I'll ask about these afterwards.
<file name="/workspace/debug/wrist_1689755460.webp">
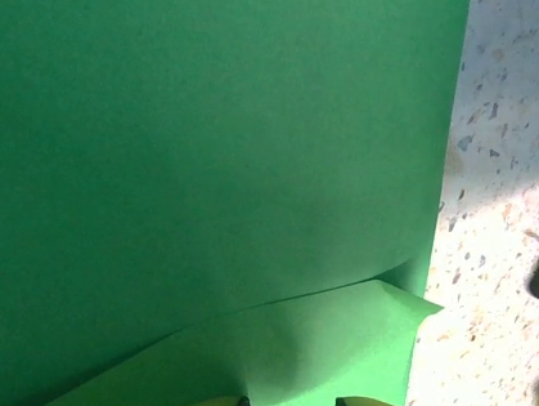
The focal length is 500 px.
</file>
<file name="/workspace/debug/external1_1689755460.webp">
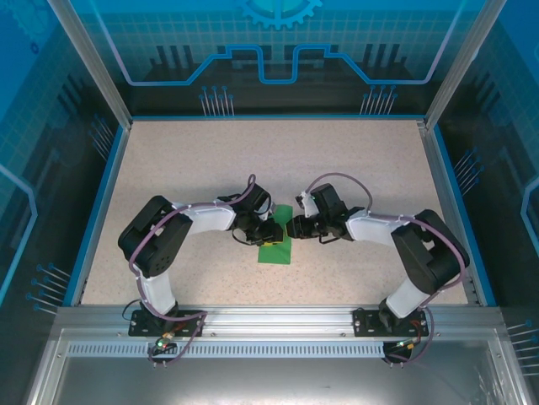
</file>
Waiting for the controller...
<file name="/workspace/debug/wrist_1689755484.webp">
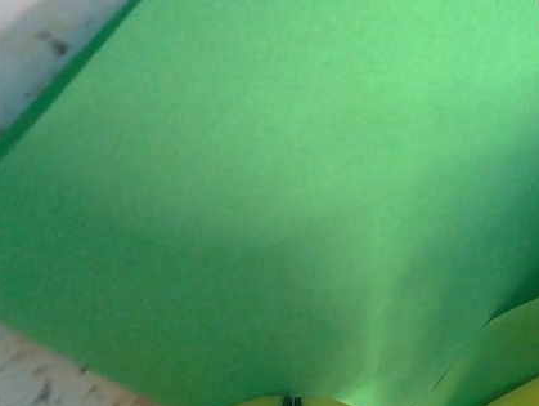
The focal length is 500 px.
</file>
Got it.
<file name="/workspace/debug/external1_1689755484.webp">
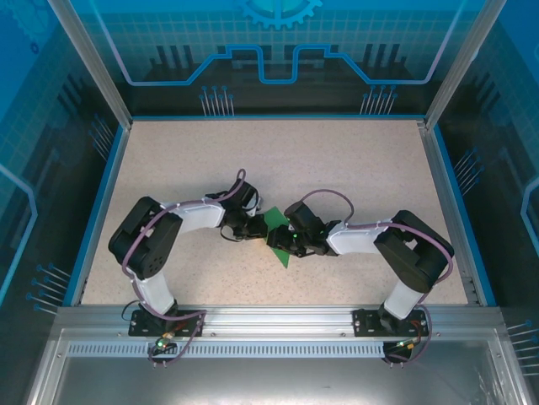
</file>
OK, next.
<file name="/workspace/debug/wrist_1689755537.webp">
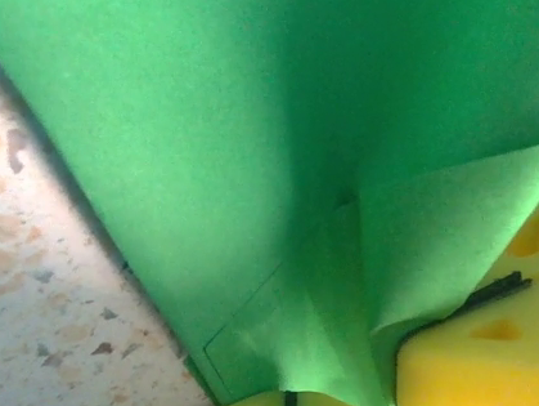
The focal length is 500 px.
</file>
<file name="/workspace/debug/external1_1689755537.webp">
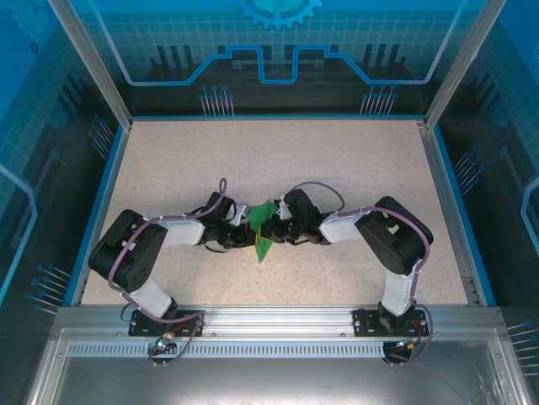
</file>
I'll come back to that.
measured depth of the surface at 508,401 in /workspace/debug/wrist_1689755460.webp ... 168 mm
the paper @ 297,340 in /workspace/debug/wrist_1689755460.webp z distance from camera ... 89 mm
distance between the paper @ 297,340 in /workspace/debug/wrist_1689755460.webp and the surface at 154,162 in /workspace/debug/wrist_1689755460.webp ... 44 mm
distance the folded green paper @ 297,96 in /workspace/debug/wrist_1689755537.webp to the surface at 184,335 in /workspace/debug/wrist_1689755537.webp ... 42 mm
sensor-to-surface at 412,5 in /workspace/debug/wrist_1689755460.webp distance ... 80 mm
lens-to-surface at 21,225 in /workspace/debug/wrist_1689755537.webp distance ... 63 mm
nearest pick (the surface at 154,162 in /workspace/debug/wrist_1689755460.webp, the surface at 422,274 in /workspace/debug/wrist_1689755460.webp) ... the surface at 154,162 in /workspace/debug/wrist_1689755460.webp
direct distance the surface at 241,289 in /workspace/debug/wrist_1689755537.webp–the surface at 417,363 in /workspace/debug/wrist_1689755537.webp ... 30 mm
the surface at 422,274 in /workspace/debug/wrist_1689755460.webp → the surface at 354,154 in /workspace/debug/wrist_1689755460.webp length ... 40 mm
